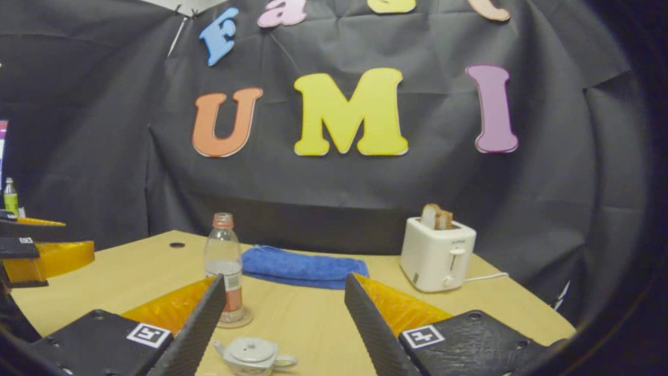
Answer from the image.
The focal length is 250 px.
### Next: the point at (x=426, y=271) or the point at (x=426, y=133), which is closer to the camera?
The point at (x=426, y=271)

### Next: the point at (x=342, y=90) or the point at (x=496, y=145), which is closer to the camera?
The point at (x=496, y=145)

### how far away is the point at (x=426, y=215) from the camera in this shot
Roughly 23.7 inches

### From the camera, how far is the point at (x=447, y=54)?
Roughly 24.9 inches

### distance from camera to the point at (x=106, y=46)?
Roughly 23.8 inches

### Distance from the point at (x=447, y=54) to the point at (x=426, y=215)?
Roughly 22.9 inches

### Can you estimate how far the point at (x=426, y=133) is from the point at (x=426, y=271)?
Roughly 16.6 inches

